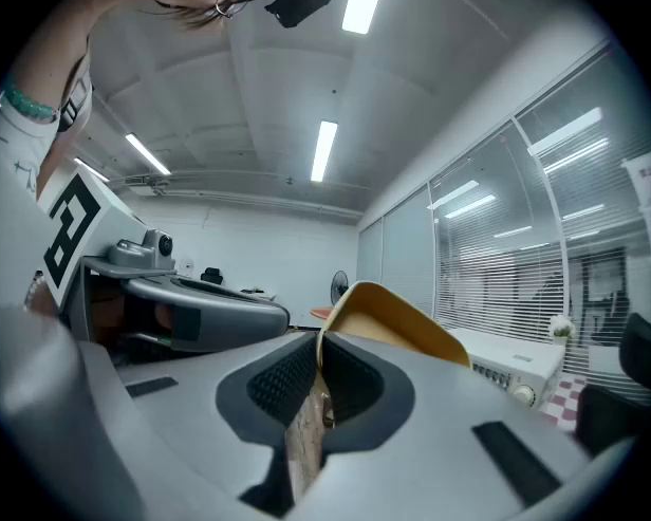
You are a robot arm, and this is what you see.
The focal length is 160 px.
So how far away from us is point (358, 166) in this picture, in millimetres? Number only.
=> 2909
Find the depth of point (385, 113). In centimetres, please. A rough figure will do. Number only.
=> 175
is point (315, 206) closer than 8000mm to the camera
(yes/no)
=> yes
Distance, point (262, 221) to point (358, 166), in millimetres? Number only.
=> 2425
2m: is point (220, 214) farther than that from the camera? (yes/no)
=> yes
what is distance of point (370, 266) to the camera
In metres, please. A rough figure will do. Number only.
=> 2.89
